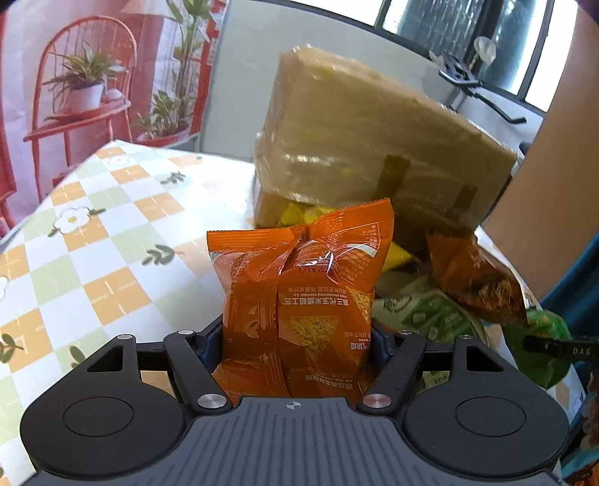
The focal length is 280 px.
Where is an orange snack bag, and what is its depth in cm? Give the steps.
Pixel: (329, 276)
Edge pixels: (278, 287), (372, 302)
Size in pixels = √((372 - 278)² + (302 - 287)²) = 95 px
Actual size ≈ 3.9 cm
Distance = focal length · actual size / size in pixels = 280 · 3.9 / 95 = 11.5 cm
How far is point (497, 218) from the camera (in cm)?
61.5
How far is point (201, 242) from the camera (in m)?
0.304
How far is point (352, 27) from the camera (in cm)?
117.2
